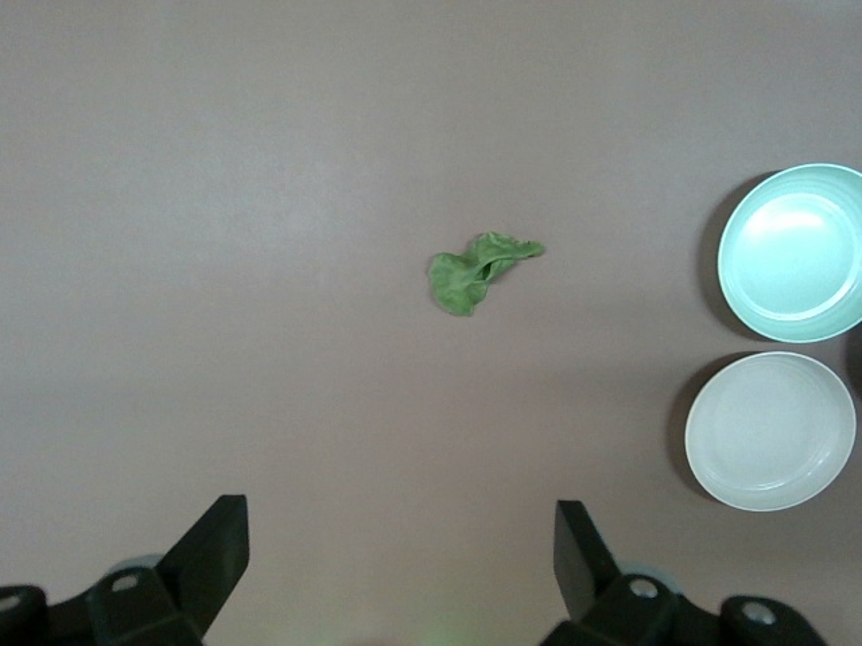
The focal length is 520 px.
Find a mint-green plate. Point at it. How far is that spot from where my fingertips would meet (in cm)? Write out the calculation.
Where the fingertips would meet: at (402, 525), depth: about 16.4 cm
Mint-green plate: at (791, 241), depth: about 59.0 cm
Forward = object depth - fingertip depth = 59.0 - 16.4 = 42.6 cm
Right of the fingertips: about 41.7 cm
Down from the fingertips: about -16.2 cm
Straight-line distance = sqrt(forward^2 + right^2 + down^2) = sqrt(42.6^2 + 41.7^2 + (-16.2)^2) = 61.8 cm
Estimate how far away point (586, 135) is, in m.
0.59
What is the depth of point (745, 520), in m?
0.65
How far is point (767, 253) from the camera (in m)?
0.59
